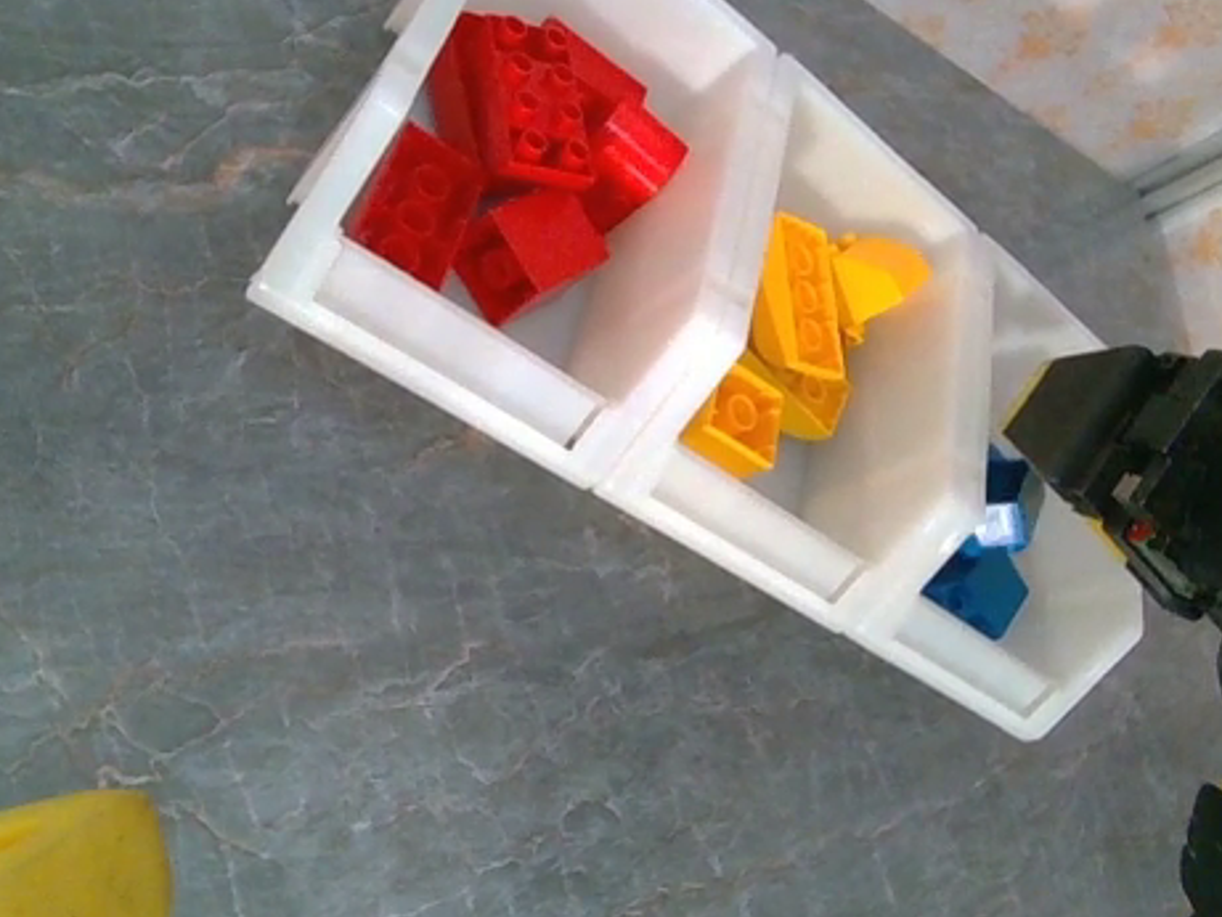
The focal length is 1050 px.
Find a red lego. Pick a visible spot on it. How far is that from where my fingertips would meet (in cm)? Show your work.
Where the fingertips would meet: pixel (668, 839), depth ~ 9.4 cm
Red lego: pixel (536, 239), depth ~ 34.7 cm
Ahead = object depth - fingertip depth = 34.7 - 9.4 = 25.3 cm
Right of the fingertips ~ -4.1 cm
Down from the fingertips ~ -10.6 cm
Total distance = sqrt(ahead**2 + right**2 + down**2) = sqrt(25.3**2 + (-4.1)**2 + (-10.6)**2) = 27.7 cm
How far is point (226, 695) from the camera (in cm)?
27.5
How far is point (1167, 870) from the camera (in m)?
0.533
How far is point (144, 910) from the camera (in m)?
0.092
